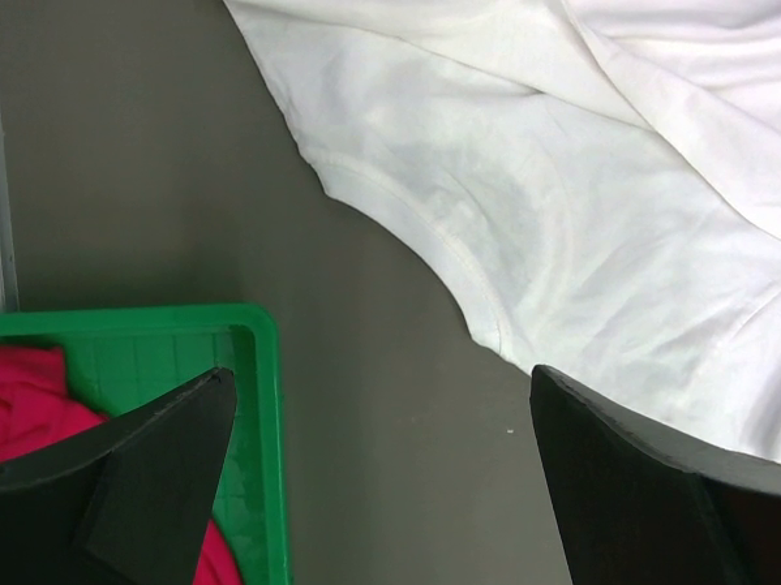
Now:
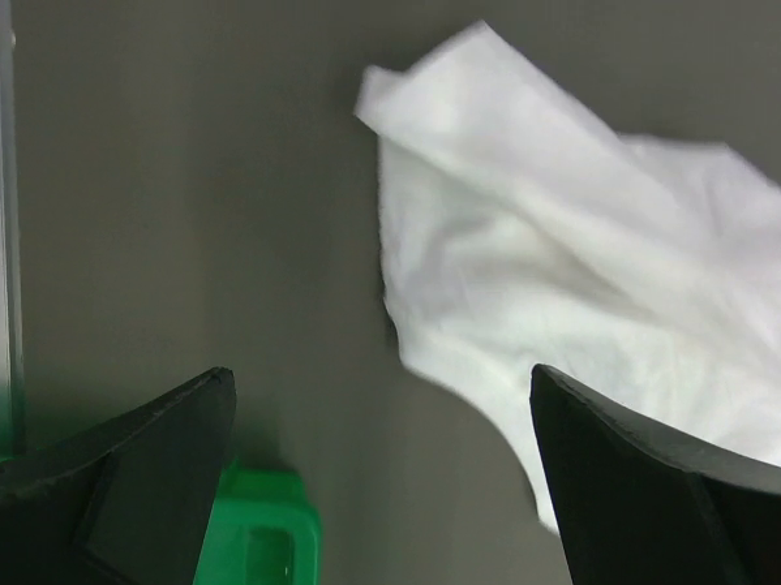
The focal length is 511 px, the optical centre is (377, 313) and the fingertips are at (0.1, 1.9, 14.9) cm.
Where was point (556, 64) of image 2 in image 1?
out of view
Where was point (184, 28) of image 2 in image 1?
out of view
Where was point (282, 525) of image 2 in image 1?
[243, 321]
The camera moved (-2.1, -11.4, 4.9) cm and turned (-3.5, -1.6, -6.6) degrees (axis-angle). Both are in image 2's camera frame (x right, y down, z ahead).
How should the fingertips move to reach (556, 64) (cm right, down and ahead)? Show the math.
In image 1: out of view, so can't triangulate
Depth by eye ~ 25.4 cm
Right of the camera ~ 9.0 cm
Down from the camera ~ -12.5 cm
Offset = (right, down, depth) - fingertips = (9.0, -12.5, 25.4) - (0.1, 1.9, 14.9) = (8.9, -14.4, 10.5) cm
Between the fingers? no
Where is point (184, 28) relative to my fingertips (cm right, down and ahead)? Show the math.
In image 1: out of view, so can't triangulate
Depth by eye ~ 24.8 cm
Right of the camera ~ -9.5 cm
Down from the camera ~ -14.1 cm
Offset = (right, down, depth) - fingertips = (-9.5, -14.1, 24.8) - (0.1, 1.9, 14.9) = (-9.6, -16.0, 9.9) cm
Between the fingers? no
